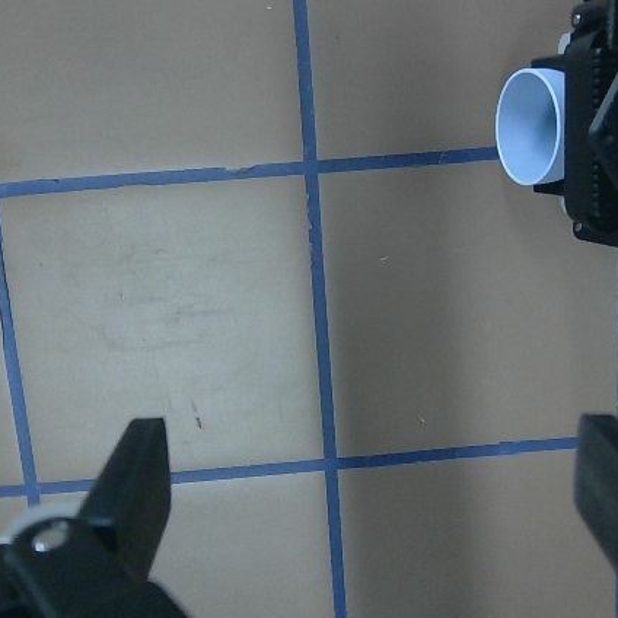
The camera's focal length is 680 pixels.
<question>How far are the gripper fingertips from the cup located at <532, 127> (centimeters)? Return JSON.</question>
<answer>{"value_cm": 33.3}</answer>
